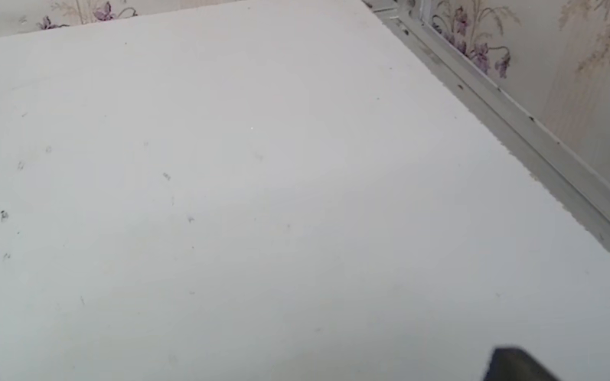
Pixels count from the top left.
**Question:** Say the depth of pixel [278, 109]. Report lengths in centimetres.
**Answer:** 35.1 centimetres.

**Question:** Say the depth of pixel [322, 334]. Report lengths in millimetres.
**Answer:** 243 millimetres.

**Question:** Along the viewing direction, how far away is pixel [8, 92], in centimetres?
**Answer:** 35.3 centimetres.

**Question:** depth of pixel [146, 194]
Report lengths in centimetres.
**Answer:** 29.0 centimetres.

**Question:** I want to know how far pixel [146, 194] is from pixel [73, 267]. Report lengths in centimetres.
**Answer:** 5.6 centimetres.

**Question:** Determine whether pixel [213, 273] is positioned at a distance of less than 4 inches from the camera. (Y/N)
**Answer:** N.

